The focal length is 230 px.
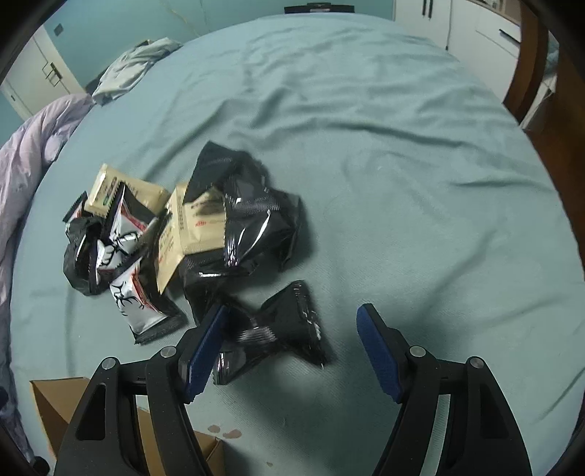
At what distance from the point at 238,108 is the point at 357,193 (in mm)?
151

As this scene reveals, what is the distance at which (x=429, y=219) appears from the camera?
0.14m

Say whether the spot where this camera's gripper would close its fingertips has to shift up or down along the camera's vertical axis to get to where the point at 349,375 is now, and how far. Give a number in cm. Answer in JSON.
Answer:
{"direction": "down", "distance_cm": 4.1}

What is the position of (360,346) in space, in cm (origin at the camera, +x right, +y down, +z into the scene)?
(4.1, 6.0, 12.4)

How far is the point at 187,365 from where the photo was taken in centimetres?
6.5

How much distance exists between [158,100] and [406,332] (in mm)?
450

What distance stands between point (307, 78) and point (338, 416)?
332 mm

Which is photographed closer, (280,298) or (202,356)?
(202,356)

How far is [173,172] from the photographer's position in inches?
7.49

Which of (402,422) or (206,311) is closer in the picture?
(402,422)

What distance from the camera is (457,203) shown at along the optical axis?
144 millimetres

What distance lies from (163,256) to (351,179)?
148mm

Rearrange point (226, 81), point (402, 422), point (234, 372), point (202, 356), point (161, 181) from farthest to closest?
1. point (226, 81)
2. point (161, 181)
3. point (234, 372)
4. point (202, 356)
5. point (402, 422)

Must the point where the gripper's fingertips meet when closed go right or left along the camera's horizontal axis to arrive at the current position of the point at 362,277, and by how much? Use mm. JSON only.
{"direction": "right", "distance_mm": 43}

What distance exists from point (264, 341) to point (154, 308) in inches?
3.32

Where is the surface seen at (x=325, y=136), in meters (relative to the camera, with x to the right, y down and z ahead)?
(0.029, -0.098, 0.181)

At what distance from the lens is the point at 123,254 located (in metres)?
0.14

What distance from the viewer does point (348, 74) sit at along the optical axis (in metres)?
0.22

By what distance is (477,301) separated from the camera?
11.8 cm

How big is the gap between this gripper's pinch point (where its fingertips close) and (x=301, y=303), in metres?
0.007

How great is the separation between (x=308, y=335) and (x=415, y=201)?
122mm

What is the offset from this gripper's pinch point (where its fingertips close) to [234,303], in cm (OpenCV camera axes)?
(-3.9, 0.0, 1.2)

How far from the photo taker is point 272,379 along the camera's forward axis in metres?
0.12

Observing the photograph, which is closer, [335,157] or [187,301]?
[187,301]

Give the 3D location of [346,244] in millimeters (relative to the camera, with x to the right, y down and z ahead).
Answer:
(35, -3, 147)

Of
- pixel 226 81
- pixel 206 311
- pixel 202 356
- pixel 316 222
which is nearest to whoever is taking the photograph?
pixel 202 356

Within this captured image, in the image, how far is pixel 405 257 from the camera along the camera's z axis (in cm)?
13.7
